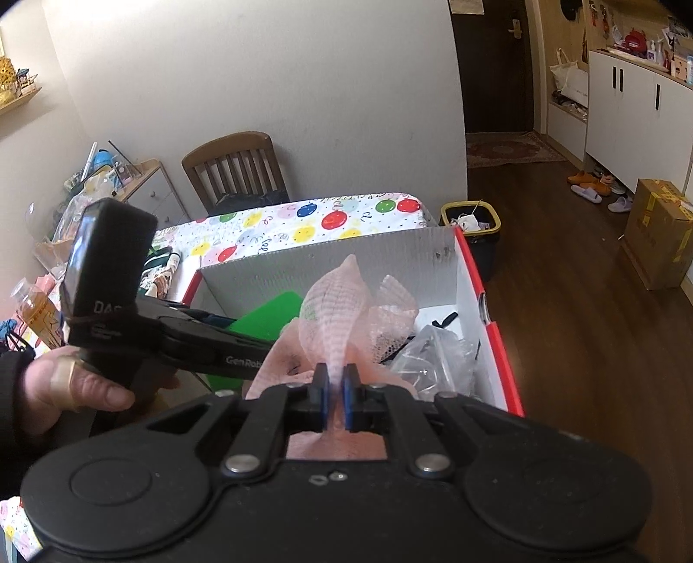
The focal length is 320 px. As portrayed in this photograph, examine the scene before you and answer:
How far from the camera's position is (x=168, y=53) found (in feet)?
2.766

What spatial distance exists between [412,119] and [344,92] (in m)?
0.272

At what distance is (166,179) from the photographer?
48.67 inches

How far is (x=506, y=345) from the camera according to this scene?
3.473ft

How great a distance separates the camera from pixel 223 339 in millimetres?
164

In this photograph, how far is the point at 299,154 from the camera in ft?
3.880

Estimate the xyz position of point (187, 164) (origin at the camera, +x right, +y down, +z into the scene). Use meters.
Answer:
(-0.638, -0.548, 1.163)

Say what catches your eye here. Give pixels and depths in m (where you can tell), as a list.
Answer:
- bin (472, 225): 1.198 m
- pink mesh cloth (342, 312)
- wooden chair (236, 169): 1.215 m
- box (486, 323): 0.212 m
- sponge (269, 318): 0.266 m

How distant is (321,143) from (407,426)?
1243 millimetres

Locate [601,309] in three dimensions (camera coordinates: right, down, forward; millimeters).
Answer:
(1107, 60, 1034)

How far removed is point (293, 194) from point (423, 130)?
0.597 m

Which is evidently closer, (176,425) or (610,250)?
(176,425)

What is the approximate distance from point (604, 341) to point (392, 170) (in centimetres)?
110.5

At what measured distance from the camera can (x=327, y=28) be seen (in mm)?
818

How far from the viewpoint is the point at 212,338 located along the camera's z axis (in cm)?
16.0

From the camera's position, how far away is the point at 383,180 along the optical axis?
1.246 metres

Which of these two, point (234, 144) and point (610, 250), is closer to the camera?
point (234, 144)
